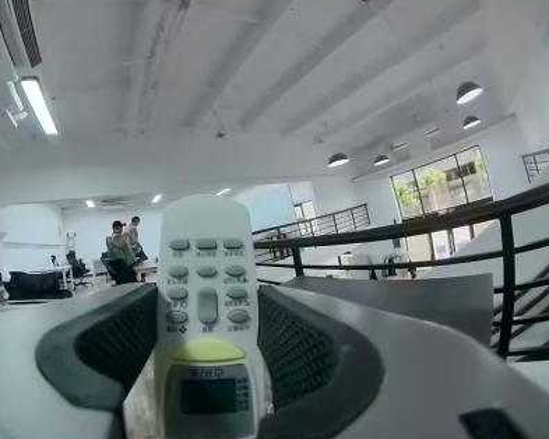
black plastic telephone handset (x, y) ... not in frame
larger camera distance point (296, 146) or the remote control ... point (296, 146)
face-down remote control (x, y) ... can't see any face-down remote control
